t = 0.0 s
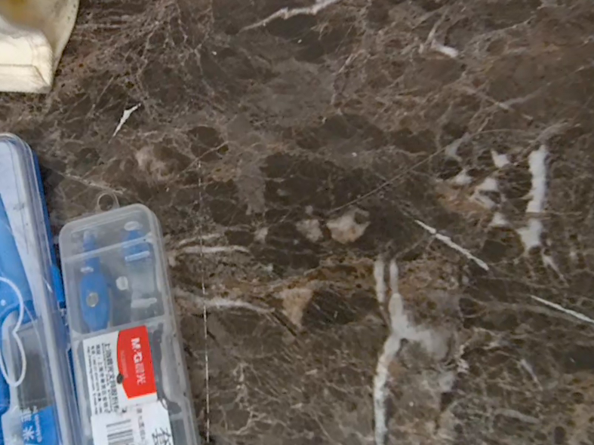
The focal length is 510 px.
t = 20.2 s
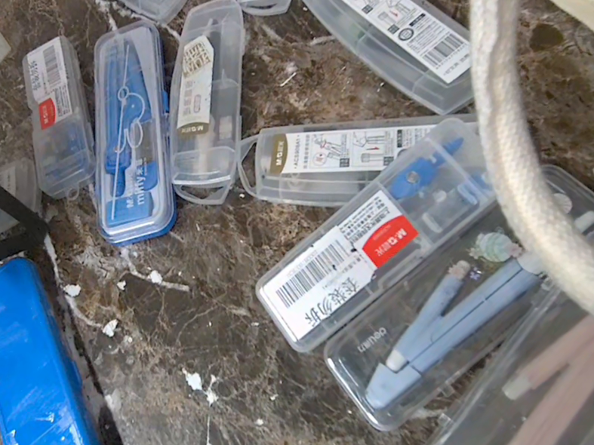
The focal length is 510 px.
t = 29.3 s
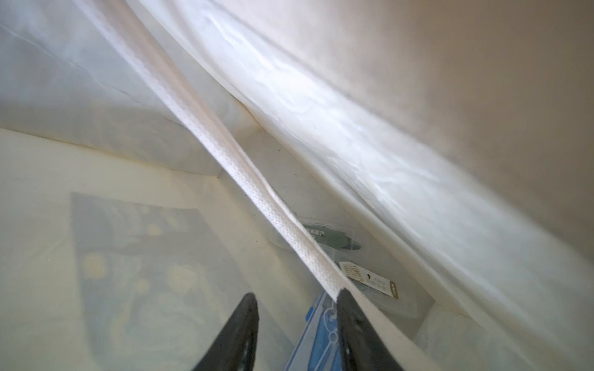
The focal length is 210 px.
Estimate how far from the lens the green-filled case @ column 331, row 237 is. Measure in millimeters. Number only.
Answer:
291
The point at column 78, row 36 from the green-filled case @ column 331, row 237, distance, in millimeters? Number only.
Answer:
291
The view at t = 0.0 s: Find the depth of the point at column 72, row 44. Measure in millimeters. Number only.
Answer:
233
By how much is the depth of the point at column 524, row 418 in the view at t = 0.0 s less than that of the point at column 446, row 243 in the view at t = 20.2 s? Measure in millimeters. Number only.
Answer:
54
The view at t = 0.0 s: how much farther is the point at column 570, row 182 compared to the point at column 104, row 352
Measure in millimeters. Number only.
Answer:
35
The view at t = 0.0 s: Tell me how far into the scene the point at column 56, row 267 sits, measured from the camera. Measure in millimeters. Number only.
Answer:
198
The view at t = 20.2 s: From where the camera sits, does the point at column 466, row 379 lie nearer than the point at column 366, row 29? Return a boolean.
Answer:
True
